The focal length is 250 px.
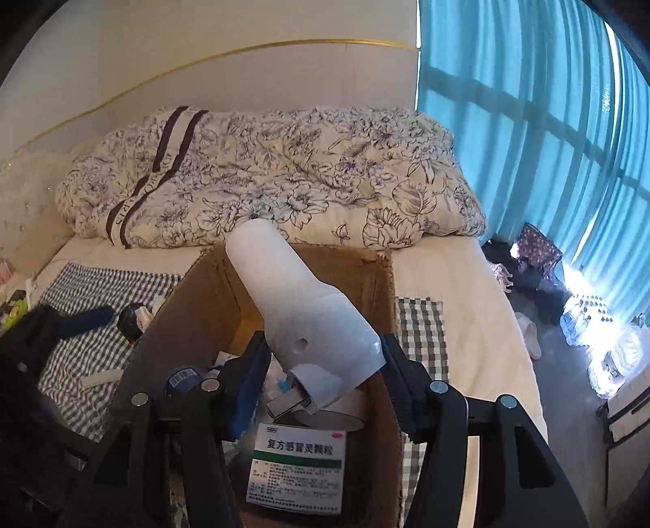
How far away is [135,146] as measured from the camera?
2.264 feet

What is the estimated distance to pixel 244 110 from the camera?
3.319 ft

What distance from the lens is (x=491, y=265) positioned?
1298mm

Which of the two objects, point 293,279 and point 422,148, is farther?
point 422,148

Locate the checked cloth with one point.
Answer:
[81, 293]

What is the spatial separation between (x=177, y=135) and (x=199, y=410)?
1.044 m

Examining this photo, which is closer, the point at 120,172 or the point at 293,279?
the point at 293,279

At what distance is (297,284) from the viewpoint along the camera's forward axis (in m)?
0.112

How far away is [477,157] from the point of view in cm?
107.1

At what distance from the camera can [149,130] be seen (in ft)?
2.259

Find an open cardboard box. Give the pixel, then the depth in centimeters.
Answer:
[191,293], 26.2 centimeters

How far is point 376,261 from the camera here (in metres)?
0.271

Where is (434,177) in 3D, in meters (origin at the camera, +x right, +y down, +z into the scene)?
(0.251, -0.217, 0.506)

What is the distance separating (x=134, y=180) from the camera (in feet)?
2.320

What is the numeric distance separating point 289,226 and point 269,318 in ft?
1.359

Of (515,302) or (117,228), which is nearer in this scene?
(117,228)

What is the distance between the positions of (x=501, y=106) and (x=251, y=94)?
1.278 metres

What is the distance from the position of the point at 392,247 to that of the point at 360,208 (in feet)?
0.331

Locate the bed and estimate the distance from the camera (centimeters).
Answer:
(455, 284), 42.5 centimeters

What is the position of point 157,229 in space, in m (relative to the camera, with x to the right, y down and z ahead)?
(-0.436, -0.112, 0.541)

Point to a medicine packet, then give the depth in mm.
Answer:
(299, 467), 153 mm

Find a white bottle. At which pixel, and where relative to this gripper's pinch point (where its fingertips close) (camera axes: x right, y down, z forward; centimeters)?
(303, 321), offset (-1.0, -1.7, -3.0)
